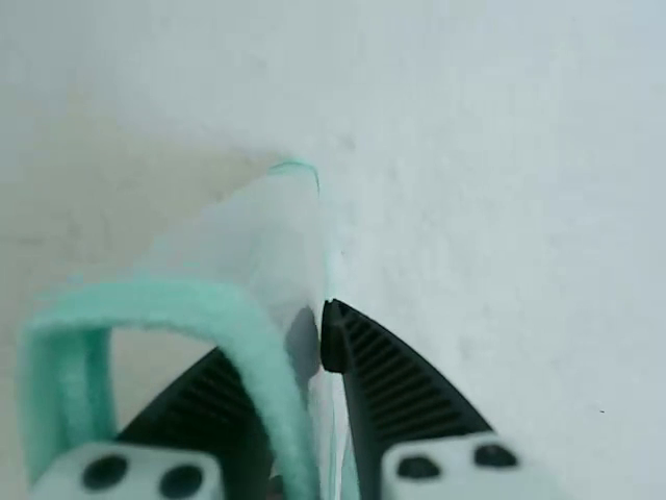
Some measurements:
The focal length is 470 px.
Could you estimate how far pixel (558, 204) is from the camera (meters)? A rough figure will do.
0.28

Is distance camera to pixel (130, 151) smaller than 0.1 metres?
no

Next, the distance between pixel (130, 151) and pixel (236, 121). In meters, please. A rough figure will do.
0.07

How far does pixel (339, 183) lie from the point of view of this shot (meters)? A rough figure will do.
0.28

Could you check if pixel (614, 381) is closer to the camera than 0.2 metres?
no

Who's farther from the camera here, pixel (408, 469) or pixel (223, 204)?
pixel (223, 204)

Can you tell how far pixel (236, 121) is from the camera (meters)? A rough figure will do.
0.28

